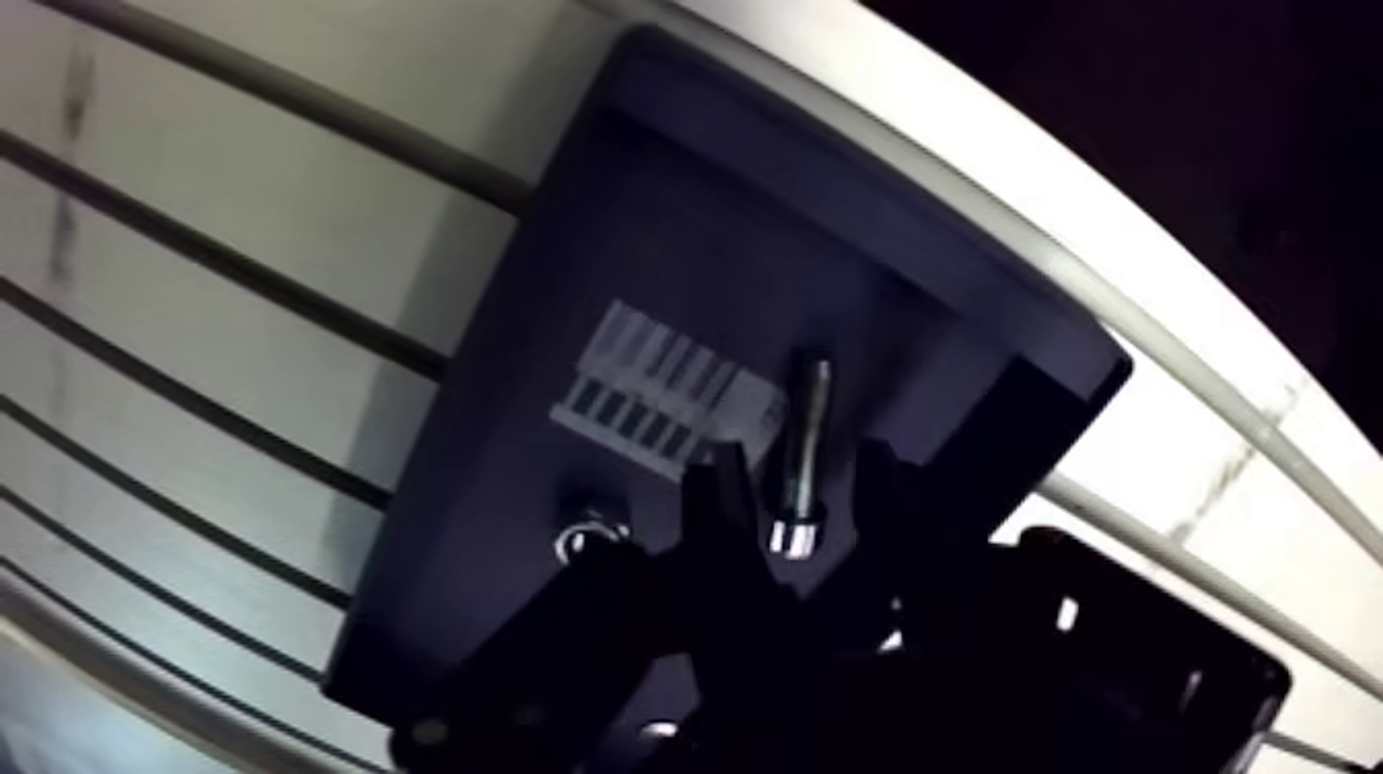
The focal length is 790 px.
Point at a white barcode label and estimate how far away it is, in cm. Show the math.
Position in the image: (659, 392)
Endpoints: (579, 357), (760, 455)
Size in the image = √((760 − 579)² + (455 − 357)²) = 206 px
Physical size ≈ 5.0 cm
Distance from the camera = focal length × physical size / size in the image = 790 × 5.0 / 206 = 19.2 cm
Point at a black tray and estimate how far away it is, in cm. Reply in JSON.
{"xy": [616, 268], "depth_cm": 17.1}
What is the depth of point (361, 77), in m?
0.157
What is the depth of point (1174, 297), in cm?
17.0
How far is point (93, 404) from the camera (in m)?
0.208
